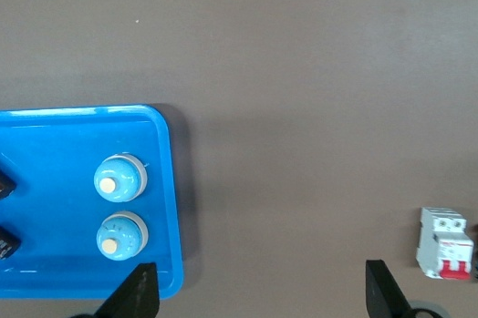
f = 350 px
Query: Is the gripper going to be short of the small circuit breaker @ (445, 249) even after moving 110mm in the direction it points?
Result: yep
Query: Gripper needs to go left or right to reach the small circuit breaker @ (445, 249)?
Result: right
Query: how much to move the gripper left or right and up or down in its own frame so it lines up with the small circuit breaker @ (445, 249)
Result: 191mm right and 88mm down
